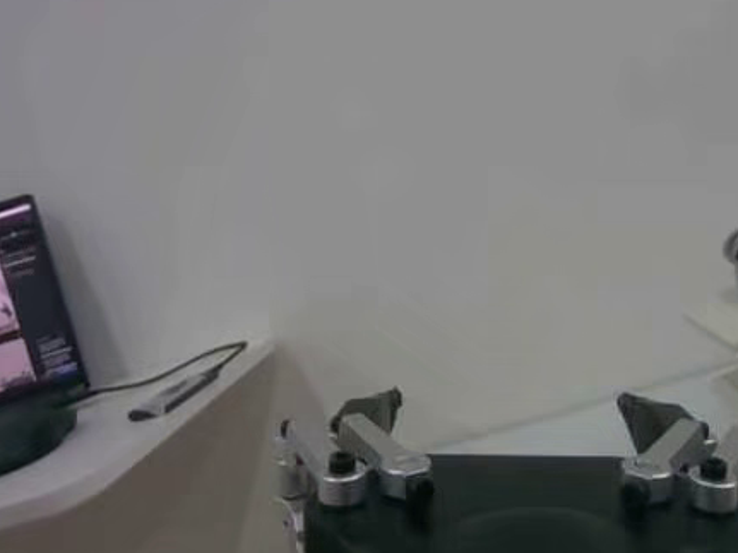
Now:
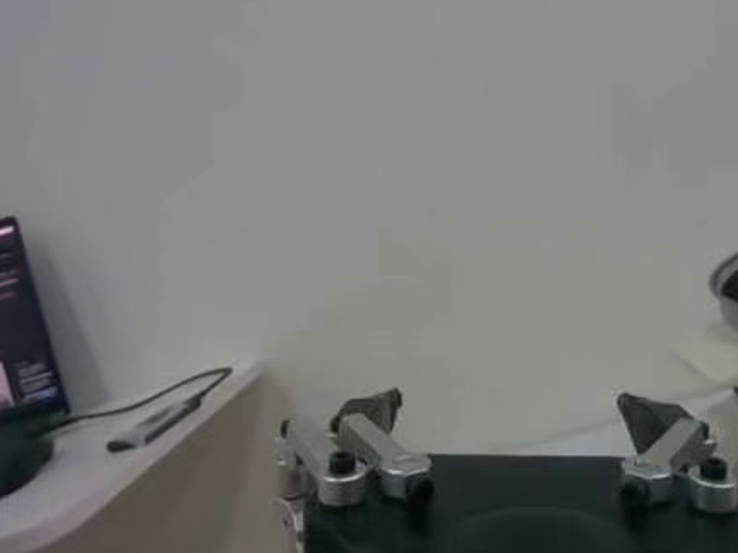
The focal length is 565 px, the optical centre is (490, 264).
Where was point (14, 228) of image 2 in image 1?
[31, 206]
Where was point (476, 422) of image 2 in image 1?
[489, 395]
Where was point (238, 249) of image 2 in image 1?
[252, 224]
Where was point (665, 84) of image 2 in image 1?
[678, 55]
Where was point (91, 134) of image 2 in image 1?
[104, 111]
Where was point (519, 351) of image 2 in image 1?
[531, 325]
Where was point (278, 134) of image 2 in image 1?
[289, 109]
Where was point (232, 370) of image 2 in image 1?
[247, 344]
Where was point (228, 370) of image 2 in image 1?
[244, 344]
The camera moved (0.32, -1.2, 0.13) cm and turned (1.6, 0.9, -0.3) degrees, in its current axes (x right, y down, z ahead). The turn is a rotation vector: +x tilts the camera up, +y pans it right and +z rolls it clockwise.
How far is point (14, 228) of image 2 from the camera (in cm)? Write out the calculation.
In image 1: (31, 206)
Lens distortion: small
With the camera's turn undone = (31, 206) rotated by (-1.6, -0.9, 0.3) degrees = (18, 219)
Shift in y = 219 - 228 = -9 px, too small to triangulate
Depth by eye ≈ 68.9 cm
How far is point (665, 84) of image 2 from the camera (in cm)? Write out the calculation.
In image 1: (678, 55)
Lens distortion: small
With the camera's turn undone = (678, 55) rotated by (-1.6, -0.9, 0.3) degrees = (667, 75)
Shift in y = 75 - 84 = -9 px, too small to triangulate
Depth by eye ≈ 66.4 cm
